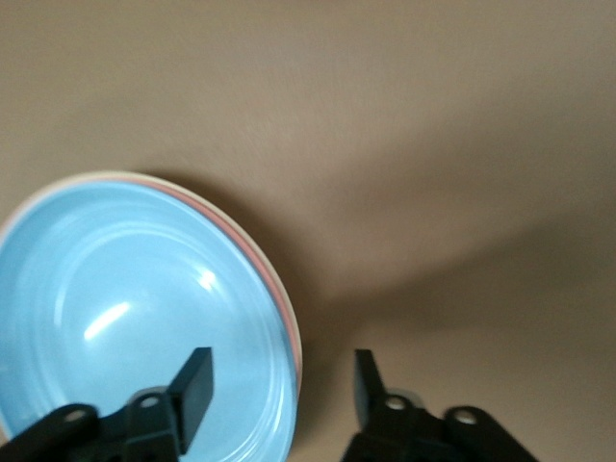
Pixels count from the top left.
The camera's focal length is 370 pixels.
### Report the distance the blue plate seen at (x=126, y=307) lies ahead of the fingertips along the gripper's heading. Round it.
Around 0.06 m.

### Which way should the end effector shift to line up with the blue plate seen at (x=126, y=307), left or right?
Left.

